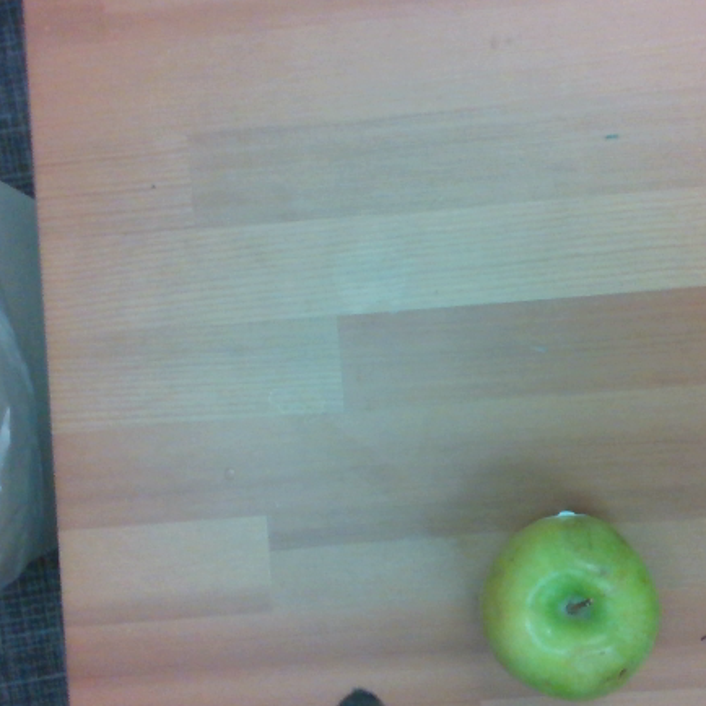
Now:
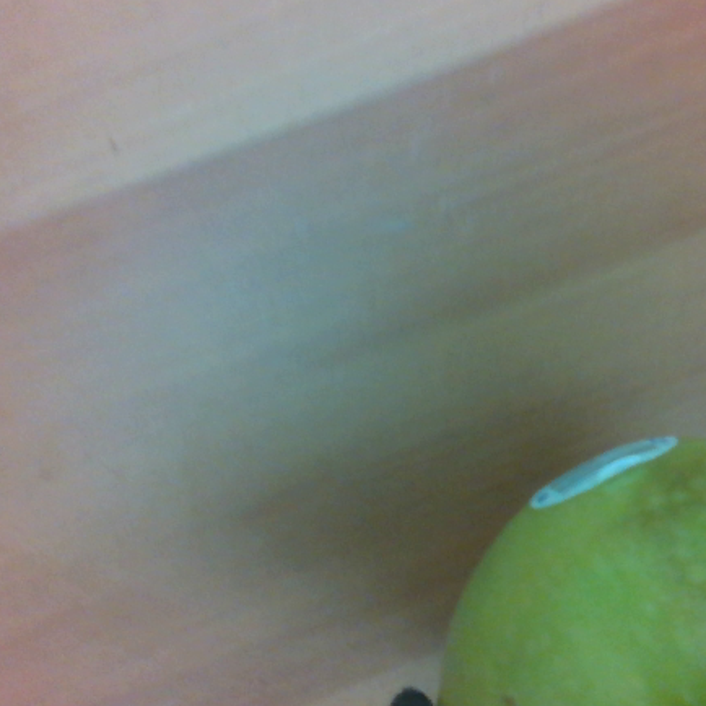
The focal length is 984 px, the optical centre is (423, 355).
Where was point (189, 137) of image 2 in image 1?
[468, 289]
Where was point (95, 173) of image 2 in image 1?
[427, 294]
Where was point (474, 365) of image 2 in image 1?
[557, 415]
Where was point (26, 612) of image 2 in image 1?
[342, 463]
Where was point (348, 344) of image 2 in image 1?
[507, 390]
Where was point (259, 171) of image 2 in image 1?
[492, 310]
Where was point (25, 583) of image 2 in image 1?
[345, 451]
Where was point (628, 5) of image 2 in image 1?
[663, 285]
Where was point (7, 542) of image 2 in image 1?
[344, 432]
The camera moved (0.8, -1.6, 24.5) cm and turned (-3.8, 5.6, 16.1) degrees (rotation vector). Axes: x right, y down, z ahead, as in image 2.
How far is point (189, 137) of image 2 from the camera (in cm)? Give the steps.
Same point in image 1: (468, 289)
Lens distortion: small
Corrected for the turn = (468, 289) rotated by (3.8, -5.6, -16.1) degrees = (344, 227)
Shift in x = 344 - 189 = 155 px
Pixels from centre = 344 - 423 = -79 px
Depth = (focal length * move right - pixels from centre * move ahead) / shift = (984 * 0.8 - (-79) * 24.5) / 155 = (787.2 - (-1935.5)) / 155 = 2722.7 / 155 = 17.6 cm
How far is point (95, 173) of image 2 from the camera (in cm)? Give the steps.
Same point in image 1: (427, 294)
Lens distortion: small
Corrected for the turn = (427, 294) rotated by (3.8, -5.6, -16.1) degrees = (305, 243)
Shift in x = 305 - 95 = 210 px
Pixels from centre = 305 - 423 = -118 px
Depth = (focal length * move right - pixels from centre * move ahead) / shift = (984 * 0.8 - (-118) * 24.5) / 210 = (787.2 - (-2891)) / 210 = 3678.2 / 210 = 17.5 cm
